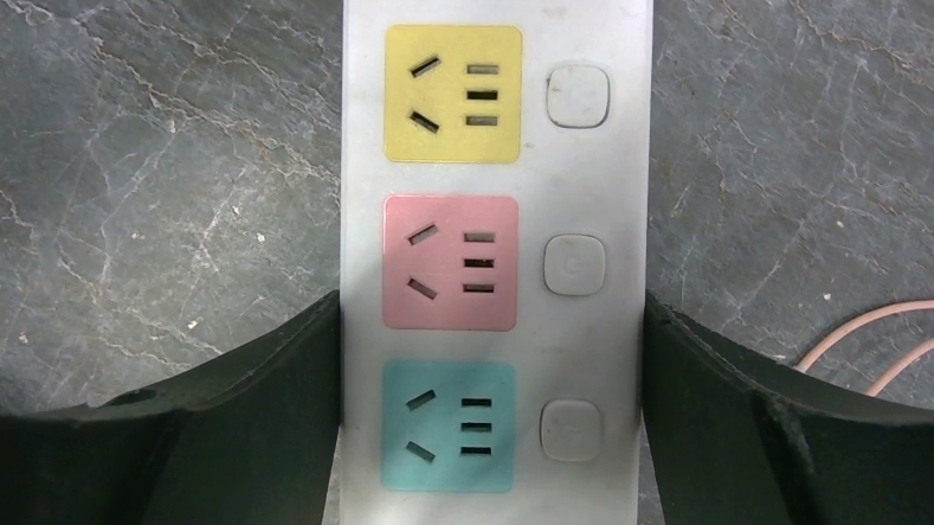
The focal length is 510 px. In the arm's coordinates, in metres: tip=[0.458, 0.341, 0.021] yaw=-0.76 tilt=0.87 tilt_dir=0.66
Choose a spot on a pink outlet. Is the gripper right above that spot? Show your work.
Pink outlet: pixel (451, 235)
Spot straight below the gripper: (493, 299)
Gap right in the image ≈ -0.014 m
Gap up in the image ≈ 0.019 m
Image right, in the arm's axes = (cos(yaw), sin(yaw)) = (cos(-0.76), sin(-0.76)) = (0.725, -0.689)
Image up, in the arm's axes = (-sin(yaw), cos(yaw)) = (0.689, 0.725)
Move = gap right × image right + gap up × image up = -0.014 × (0.725, -0.689) + 0.019 × (0.689, 0.725) = (0.003, 0.023) m
New position = tip + move = (0.458, 0.341) + (0.003, 0.023) = (0.461, 0.364) m
Distance to move = √(0.003² + 0.023²) = 0.023 m
Lined up (within 0.02 m)? 0.023 ≥ 0.02, so no
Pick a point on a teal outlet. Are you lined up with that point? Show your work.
Teal outlet: pixel (448, 445)
Spot straight below the gripper: (493, 299)
Gap right in the image ≈ -0.015 m
Gap up in the image ≈ -0.035 m
Image right, in the arm's axes = (cos(yaw), sin(yaw)) = (cos(-0.76), sin(-0.76)) = (0.725, -0.689)
Image up, in the arm's axes = (-sin(yaw), cos(yaw)) = (0.689, 0.725)
Move = gap right × image right + gap up × image up = -0.015 × (0.725, -0.689) + (-0.035) × (0.689, 0.725) = (-0.035, -0.015) m
New position = tip + move = (0.458, 0.341) + (-0.035, -0.015) = (0.423, 0.326) m
Distance to move = √((-0.035)² + (-0.015)²) = 0.038 m
Lined up (within 0.02 m)? 0.038 ≥ 0.02, so no
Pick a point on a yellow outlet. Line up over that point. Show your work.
Yellow outlet: pixel (455, 63)
Spot straight below the gripper: (493, 299)
Gap right in the image ≈ -0.013 m
Gap up in the image ≈ 0.060 m
Image right, in the arm's axes = (cos(yaw), sin(yaw)) = (cos(-0.76), sin(-0.76)) = (0.725, -0.689)
Image up, in the arm's axes = (-sin(yaw), cos(yaw)) = (0.689, 0.725)
Move = gap right × image right + gap up × image up = -0.013 × (0.725, -0.689) + 0.060 × (0.689, 0.725) = (0.032, 0.052) m
New position = tip + move = (0.458, 0.341) + (0.032, 0.052) = (0.490, 0.393) m
Distance to move = √(0.032² + 0.052²) = 0.061 m
Lined up already (within 0.02 m)? 0.061 ≥ 0.02, so no
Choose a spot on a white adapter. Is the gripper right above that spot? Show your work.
White adapter: pixel (496, 69)
Spot straight below the gripper: (493, 299)
Gap right in the image ≈ -0.003 m
Gap up in the image ≈ 0.059 m
Image right, in the arm's axes = (cos(yaw), sin(yaw)) = (cos(-0.76), sin(-0.76)) = (0.725, -0.689)
Image up, in the arm's axes = (-sin(yaw), cos(yaw)) = (0.689, 0.725)
Move = gap right × image right + gap up × image up = -0.003 × (0.725, -0.689) + 0.059 × (0.689, 0.725) = (0.038, 0.045) m
New position = tip + move = (0.458, 0.341) + (0.038, 0.045) = (0.496, 0.386) m
Distance to move = √(0.038² + 0.045²) = 0.059 m
Lined up (within 0.02 m)? 0.059 ≥ 0.02, so no
